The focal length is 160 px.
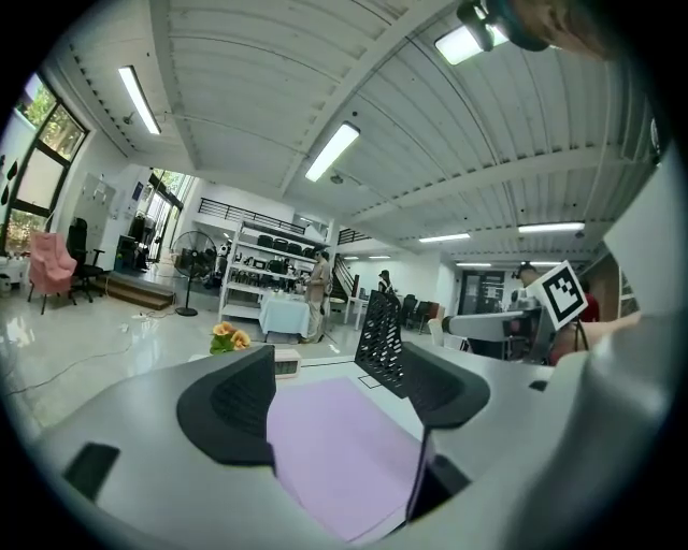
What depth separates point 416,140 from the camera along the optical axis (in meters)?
1.523

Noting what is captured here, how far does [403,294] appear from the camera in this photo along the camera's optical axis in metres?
5.391

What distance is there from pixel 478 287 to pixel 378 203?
174.09 inches

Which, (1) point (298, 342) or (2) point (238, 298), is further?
(2) point (238, 298)

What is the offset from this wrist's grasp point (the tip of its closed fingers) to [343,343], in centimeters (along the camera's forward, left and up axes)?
(271.8, -4.0, -132.3)

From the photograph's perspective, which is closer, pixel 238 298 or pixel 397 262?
pixel 238 298

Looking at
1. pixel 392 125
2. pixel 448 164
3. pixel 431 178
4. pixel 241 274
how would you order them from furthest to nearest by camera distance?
pixel 241 274 → pixel 431 178 → pixel 448 164 → pixel 392 125

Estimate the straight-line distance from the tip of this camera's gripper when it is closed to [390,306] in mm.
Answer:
509

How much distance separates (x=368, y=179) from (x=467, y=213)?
2073 mm

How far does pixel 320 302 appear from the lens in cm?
255.5

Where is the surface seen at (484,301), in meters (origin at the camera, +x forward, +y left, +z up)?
(4.181, -4.635, -1.056)

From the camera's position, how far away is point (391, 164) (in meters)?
2.066

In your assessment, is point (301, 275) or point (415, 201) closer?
point (415, 201)

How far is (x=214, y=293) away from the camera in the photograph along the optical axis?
3.090 metres

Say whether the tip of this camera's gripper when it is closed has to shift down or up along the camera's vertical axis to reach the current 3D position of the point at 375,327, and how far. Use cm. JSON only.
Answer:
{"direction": "down", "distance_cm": 16.7}

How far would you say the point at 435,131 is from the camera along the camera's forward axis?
1.317m

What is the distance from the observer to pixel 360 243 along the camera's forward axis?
5846mm

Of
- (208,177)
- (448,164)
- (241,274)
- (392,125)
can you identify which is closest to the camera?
(392,125)

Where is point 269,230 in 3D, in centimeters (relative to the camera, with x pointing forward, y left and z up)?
(297.8, 139.8, 75.3)

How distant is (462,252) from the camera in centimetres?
464.2

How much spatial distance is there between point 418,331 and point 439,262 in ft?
7.307

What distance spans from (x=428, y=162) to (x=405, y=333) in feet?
13.088

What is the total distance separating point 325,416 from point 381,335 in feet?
1.097

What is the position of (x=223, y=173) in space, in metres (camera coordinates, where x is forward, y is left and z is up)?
(2.659, 2.464, 2.002)

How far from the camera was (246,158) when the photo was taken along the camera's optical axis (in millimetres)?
2302

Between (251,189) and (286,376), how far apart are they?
3722mm

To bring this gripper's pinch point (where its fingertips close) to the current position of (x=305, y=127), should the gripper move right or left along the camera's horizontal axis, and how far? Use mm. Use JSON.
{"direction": "left", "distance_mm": 443}
